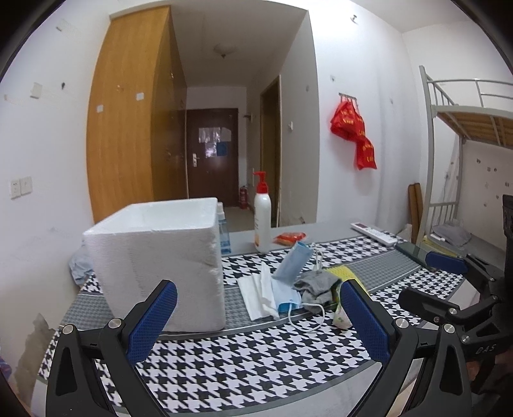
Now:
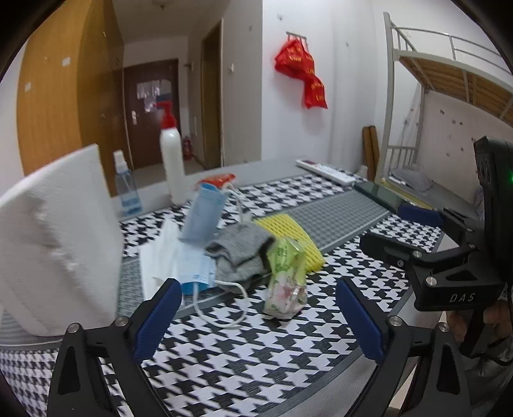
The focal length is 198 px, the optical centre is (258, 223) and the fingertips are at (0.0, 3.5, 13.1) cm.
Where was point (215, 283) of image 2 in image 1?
[302, 305]
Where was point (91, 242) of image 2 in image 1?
[220, 269]
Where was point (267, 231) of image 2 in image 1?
[336, 276]
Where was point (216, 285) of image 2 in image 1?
[302, 307]
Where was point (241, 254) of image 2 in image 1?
[320, 288]
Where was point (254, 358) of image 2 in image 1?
[325, 349]
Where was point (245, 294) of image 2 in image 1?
[320, 313]
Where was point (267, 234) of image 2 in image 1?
[336, 277]
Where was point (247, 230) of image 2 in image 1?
[322, 274]
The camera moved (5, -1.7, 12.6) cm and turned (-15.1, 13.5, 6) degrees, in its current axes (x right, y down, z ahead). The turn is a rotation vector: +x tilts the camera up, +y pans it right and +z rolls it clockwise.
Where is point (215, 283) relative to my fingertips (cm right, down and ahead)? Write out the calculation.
Match in image 1: (302, 305)
Lens distortion: too large to triangulate
Depth by eye ≈ 18.8 cm
Right of the camera ≈ -4.3 cm
Down from the camera ≈ 6.0 cm
From the fingertips = (right, down, depth) - fingertips = (-4.3, 6.0, 18.8) - (0.0, 3.5, 13.1) = (-4.3, 2.5, 5.7) cm
Between the fingers? no
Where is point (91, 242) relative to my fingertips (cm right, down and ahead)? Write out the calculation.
Match in image 1: (220, 269)
Lens distortion: too large to triangulate
Depth by eye ≈ 14.6 cm
Right of the camera ≈ -16.8 cm
Down from the camera ≈ 2.0 cm
From the fingertips = (right, down, depth) - fingertips = (-16.8, 2.0, 14.6) - (0.0, 3.5, 13.1) = (-16.8, -1.5, 1.5) cm
Between the fingers? no
